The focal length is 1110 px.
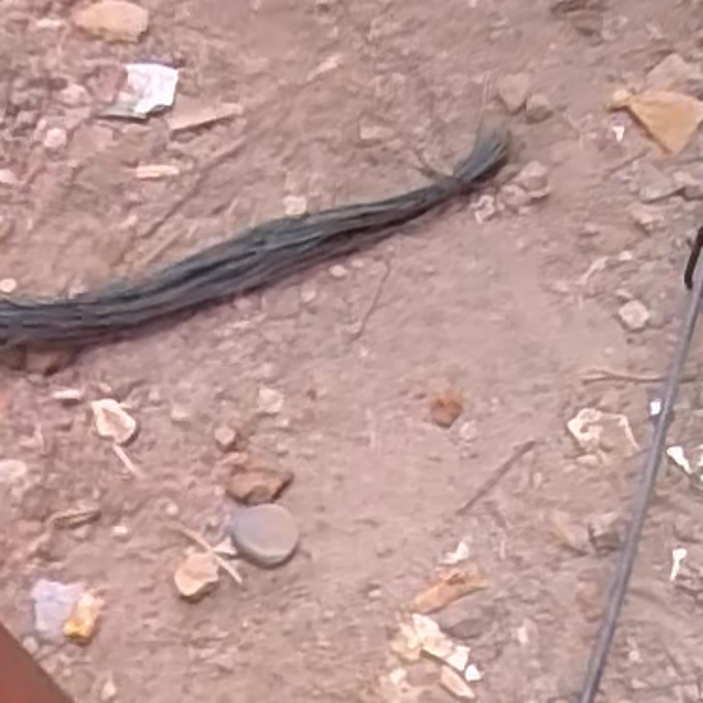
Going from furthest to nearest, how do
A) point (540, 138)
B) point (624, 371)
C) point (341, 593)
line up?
point (540, 138)
point (624, 371)
point (341, 593)

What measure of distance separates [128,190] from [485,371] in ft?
0.76

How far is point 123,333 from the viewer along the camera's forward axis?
596 millimetres

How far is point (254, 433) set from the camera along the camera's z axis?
576mm

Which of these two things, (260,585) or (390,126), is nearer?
(260,585)

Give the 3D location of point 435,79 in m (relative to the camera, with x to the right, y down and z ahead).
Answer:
(0.050, -0.161, 0.671)

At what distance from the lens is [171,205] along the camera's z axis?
647 mm

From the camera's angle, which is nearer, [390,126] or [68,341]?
[68,341]

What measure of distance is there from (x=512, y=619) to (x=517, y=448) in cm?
9.2

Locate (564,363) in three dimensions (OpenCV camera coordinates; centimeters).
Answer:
(11.5, 0.7, 59.2)

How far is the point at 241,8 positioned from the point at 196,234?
166 millimetres

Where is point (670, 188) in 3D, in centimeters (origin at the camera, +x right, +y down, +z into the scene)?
(18.2, -9.2, 63.0)

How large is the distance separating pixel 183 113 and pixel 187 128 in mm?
12

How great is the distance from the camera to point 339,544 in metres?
0.55

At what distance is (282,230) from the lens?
0.61m

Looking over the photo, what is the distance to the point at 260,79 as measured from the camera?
679 millimetres

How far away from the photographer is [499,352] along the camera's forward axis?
1.955 ft

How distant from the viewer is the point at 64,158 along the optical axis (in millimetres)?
657

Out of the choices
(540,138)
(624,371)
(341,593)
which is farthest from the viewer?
(540,138)

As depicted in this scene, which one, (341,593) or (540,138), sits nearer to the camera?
(341,593)

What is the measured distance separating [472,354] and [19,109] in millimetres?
310

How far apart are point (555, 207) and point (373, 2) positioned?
18.0 cm

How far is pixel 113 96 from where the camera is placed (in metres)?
0.67
